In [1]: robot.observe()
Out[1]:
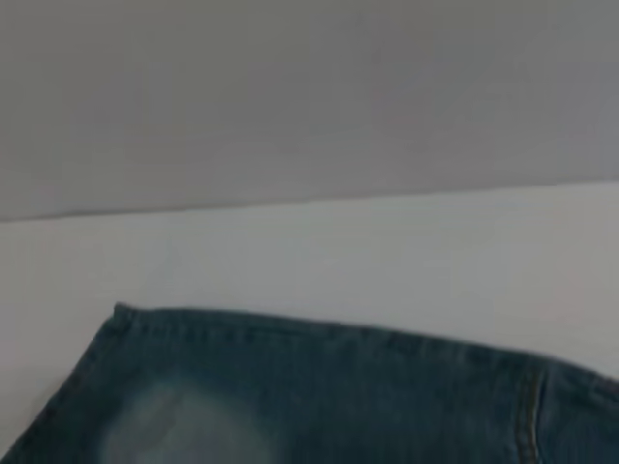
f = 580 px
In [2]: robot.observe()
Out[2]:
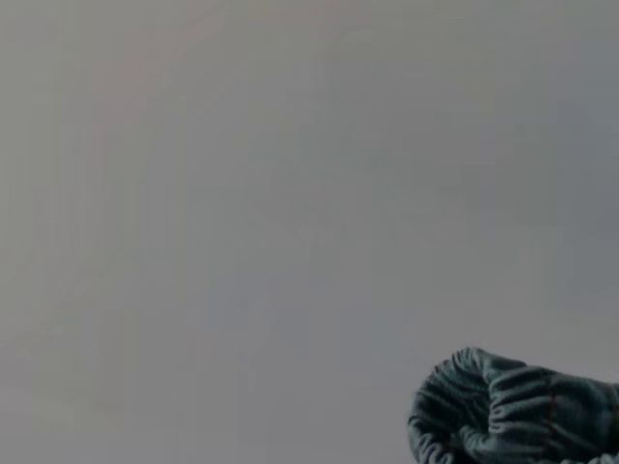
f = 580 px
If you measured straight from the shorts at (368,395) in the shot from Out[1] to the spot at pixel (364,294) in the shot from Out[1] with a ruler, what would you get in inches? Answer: Taking depth into account, the shorts at (368,395) in the shot from Out[1] and the spot at pixel (364,294) in the shot from Out[1] are 3.7 inches apart.
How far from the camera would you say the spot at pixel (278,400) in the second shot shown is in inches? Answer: The distance between the lens and the spot at pixel (278,400) in the second shot shown is 21.0 inches.
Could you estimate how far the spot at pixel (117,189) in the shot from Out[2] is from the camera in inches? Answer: The z-distance from the camera to the spot at pixel (117,189) in the shot from Out[2] is 15.0 inches.
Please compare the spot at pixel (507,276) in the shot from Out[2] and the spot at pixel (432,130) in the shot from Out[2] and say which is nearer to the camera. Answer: Checking the spot at pixel (507,276) in the shot from Out[2] against the spot at pixel (432,130) in the shot from Out[2], the one with less depth is the spot at pixel (432,130) in the shot from Out[2].
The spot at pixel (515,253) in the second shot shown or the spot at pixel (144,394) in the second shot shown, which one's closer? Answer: Of the spot at pixel (144,394) in the second shot shown and the spot at pixel (515,253) in the second shot shown, the camera is closer to the spot at pixel (515,253) in the second shot shown.
